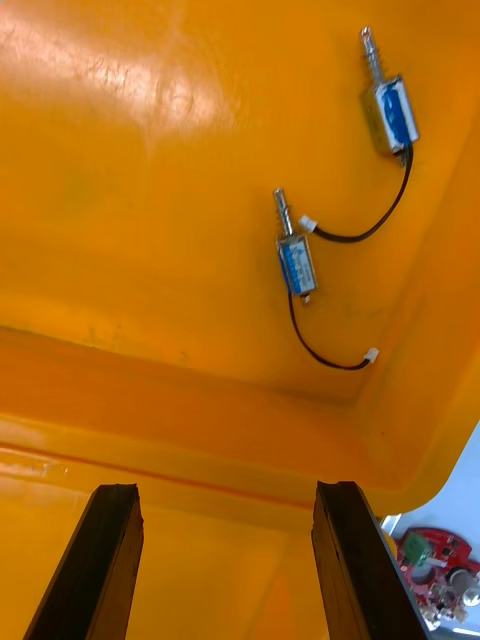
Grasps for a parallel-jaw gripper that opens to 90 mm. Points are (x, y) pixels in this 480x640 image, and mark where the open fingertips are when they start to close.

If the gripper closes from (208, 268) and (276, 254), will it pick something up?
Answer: No

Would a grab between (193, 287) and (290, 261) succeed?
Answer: No

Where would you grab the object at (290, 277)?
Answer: [[255, 253], [323, 234]]

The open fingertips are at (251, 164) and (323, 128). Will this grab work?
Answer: No

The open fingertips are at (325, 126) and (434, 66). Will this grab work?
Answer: Yes

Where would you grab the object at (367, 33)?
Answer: [[349, 134], [423, 97]]

